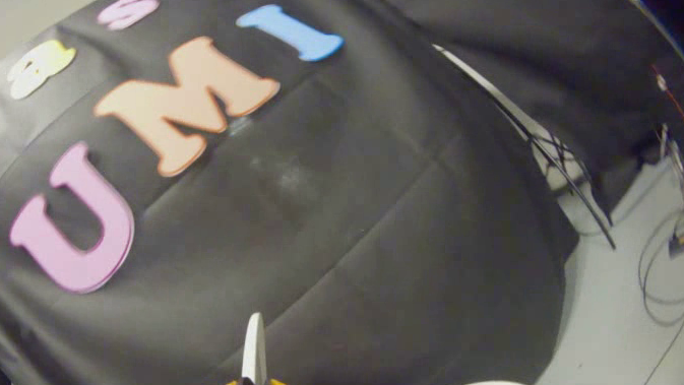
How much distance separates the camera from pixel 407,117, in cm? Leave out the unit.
69.1
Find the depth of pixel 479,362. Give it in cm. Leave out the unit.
52.5
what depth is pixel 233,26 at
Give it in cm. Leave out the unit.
75.7
